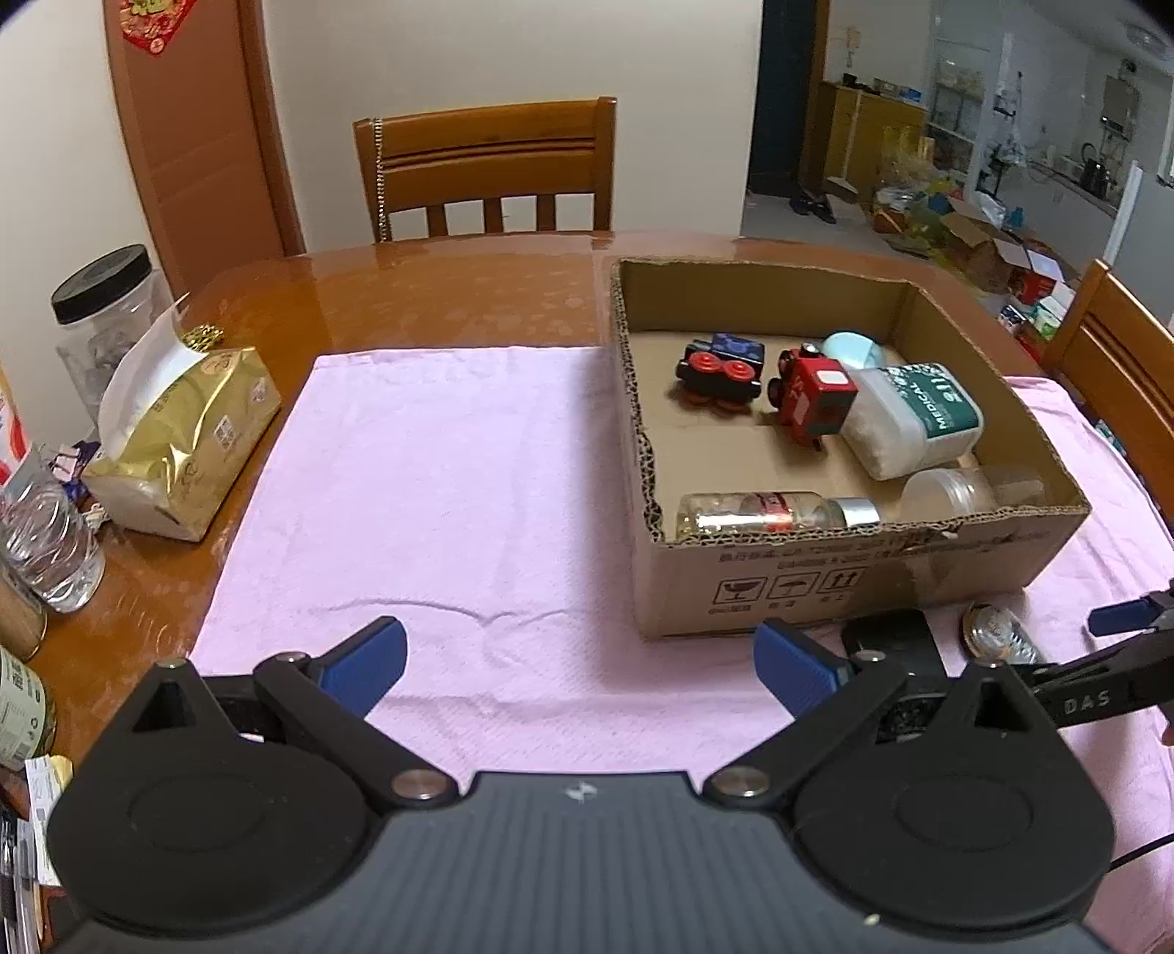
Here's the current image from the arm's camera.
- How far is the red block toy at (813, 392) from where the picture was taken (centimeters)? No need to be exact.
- ~27cm
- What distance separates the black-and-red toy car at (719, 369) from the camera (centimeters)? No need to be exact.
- ~32cm
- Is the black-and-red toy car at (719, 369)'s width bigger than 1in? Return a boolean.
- True
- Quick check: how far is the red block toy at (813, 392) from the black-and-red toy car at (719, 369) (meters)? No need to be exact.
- ~0.06m
